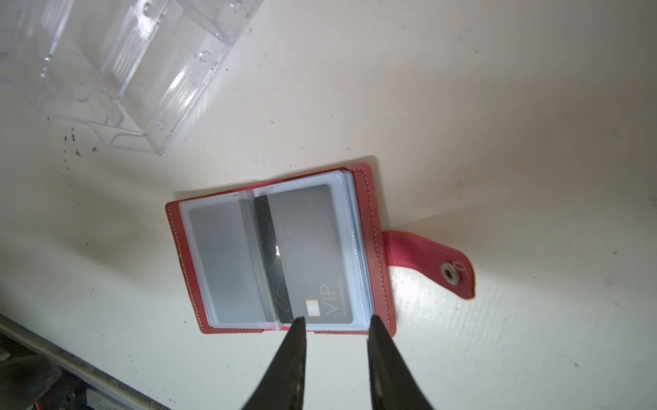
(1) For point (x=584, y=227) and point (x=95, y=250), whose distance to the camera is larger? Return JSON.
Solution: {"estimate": "point (x=95, y=250)"}
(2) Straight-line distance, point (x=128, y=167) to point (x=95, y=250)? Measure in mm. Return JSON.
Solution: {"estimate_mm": 88}
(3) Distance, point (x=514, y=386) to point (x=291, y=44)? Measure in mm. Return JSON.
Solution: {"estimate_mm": 230}
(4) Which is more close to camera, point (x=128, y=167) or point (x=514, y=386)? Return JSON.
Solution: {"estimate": "point (x=514, y=386)"}
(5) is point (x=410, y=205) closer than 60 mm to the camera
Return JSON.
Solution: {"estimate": false}
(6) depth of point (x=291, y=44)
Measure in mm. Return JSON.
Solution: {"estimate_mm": 137}
